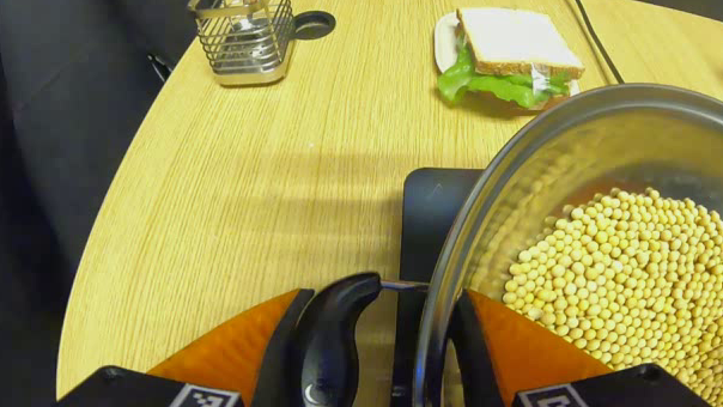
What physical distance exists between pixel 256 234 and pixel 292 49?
236mm

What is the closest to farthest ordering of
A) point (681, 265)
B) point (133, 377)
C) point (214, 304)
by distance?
point (133, 377)
point (681, 265)
point (214, 304)

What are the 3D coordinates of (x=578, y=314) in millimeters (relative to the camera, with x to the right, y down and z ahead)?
(110, 71, 171)

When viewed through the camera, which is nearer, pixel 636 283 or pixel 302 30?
pixel 636 283

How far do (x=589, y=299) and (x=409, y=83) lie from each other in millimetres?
268

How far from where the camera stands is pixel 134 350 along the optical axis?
0.766 ft

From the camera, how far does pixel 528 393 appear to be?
74mm

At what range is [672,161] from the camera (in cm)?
18.1

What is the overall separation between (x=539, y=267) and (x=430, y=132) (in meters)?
0.170

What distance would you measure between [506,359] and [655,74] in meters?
0.460

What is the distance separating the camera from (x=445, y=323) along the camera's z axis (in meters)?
0.119

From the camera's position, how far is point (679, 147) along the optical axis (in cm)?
17.3

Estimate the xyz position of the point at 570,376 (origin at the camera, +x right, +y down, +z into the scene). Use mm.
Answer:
(53, 55, 81)

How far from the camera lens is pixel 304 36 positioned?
39.2 cm

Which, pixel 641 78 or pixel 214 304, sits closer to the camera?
pixel 214 304

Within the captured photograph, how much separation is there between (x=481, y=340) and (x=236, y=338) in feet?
0.244

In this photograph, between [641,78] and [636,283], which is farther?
[641,78]

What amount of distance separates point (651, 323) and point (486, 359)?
0.472ft

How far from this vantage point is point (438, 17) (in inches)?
16.00

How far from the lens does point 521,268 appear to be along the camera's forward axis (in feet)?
0.619

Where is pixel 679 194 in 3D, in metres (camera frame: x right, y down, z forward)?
(0.208, 0.006, 0.190)

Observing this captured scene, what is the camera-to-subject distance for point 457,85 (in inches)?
12.66

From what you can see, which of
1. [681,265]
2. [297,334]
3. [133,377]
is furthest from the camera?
[681,265]
